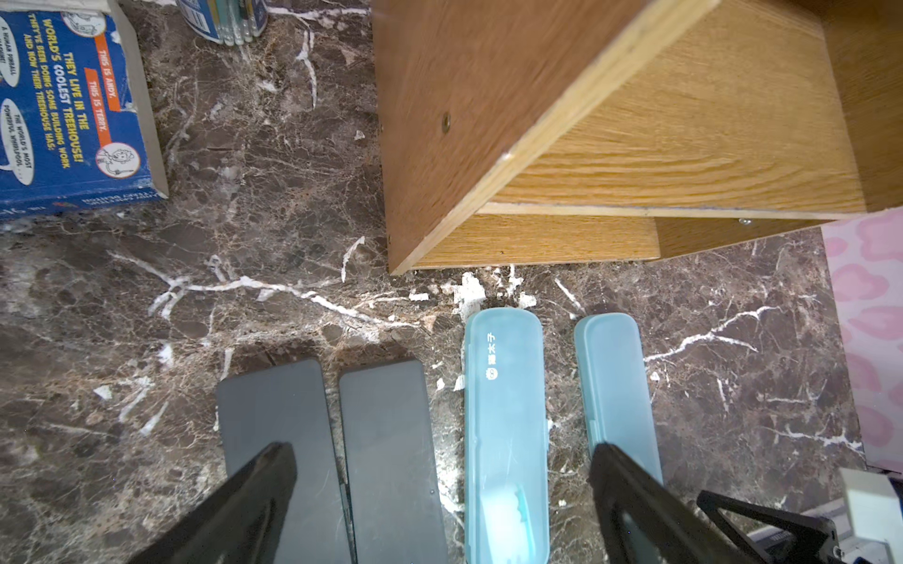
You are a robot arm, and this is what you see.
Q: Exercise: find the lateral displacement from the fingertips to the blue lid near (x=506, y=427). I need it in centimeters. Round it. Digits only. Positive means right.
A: 6
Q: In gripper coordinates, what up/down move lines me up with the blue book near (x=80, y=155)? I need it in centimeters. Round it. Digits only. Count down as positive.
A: -6
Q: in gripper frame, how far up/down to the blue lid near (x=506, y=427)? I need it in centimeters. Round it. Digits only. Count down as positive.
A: 15
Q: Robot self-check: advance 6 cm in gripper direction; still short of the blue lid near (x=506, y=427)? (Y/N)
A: Y
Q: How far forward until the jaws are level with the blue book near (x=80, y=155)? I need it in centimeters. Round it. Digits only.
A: 16
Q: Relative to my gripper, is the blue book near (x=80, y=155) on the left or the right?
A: left
